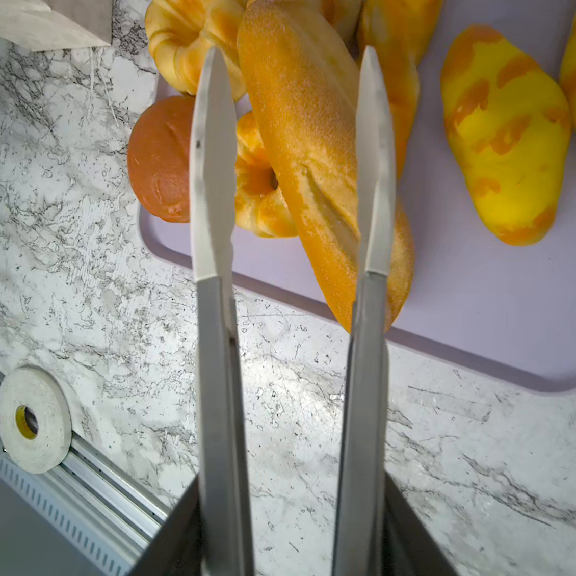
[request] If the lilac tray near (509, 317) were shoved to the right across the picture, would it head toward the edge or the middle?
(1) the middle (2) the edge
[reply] (2)
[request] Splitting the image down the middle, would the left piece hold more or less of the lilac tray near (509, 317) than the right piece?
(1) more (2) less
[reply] (2)
